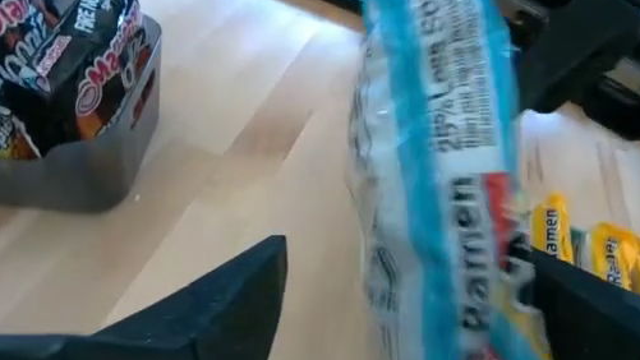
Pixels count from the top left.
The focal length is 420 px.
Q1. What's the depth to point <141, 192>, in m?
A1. 0.321 meters

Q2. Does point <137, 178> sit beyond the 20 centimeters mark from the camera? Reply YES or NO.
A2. YES

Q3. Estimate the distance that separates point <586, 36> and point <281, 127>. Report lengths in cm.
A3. 28.5 centimeters

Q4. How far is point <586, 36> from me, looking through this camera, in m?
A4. 0.142 meters

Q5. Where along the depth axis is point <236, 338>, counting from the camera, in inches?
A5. 2.9 inches

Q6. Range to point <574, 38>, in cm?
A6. 14.2 centimeters

